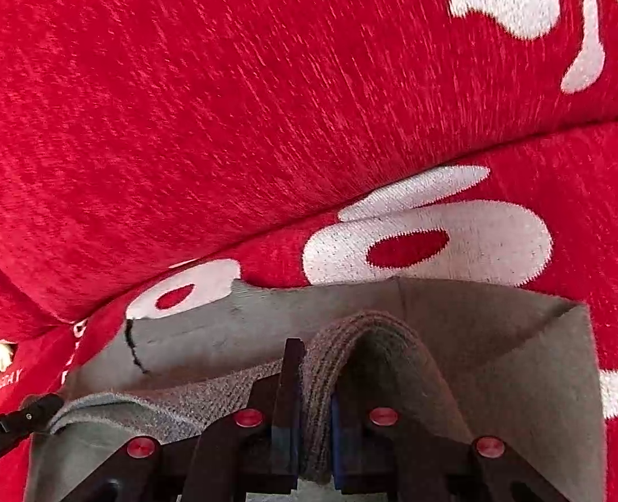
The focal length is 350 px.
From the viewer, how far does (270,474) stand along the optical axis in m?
0.064

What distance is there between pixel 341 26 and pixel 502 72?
75 millimetres

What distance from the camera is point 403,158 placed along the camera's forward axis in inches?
7.03

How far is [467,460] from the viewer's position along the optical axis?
0.207 ft

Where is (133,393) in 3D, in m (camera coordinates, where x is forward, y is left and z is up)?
(0.182, 0.107, -0.086)

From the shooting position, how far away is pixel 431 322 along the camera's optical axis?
145 millimetres

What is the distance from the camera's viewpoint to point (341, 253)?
202 mm

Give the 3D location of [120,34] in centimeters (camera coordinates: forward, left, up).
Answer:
(12.0, 8.6, 9.9)

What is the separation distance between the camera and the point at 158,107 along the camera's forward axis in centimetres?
14.6

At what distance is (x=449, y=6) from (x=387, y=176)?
0.106 m

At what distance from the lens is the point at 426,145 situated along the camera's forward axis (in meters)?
0.169

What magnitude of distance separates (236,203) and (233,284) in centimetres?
5.5

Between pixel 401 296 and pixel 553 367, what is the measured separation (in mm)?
79

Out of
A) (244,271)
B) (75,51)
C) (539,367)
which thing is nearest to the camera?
(539,367)

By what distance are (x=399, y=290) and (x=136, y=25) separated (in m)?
0.175

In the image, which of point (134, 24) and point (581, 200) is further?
point (581, 200)

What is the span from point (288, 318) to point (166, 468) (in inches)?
5.05

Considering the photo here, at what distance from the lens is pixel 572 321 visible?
104mm

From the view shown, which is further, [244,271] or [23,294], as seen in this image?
[23,294]

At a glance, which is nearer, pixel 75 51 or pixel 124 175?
pixel 75 51

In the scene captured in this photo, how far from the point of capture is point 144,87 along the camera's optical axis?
0.138 m

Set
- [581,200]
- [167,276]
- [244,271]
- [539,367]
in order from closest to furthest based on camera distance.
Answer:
[539,367], [581,200], [244,271], [167,276]

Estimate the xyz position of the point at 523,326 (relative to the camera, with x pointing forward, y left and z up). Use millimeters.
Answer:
(119, -86, -30)
